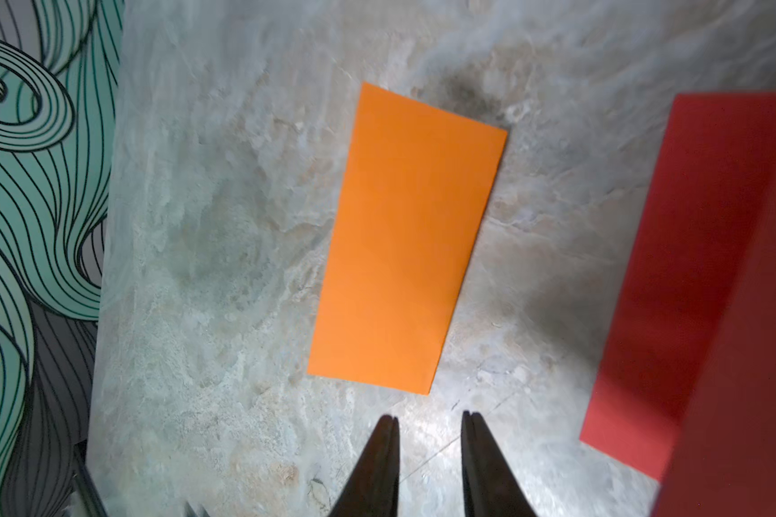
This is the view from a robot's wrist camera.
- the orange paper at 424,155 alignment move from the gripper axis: 0.1 inches left, 2.8 inches up
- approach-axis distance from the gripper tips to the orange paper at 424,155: 2.4 inches
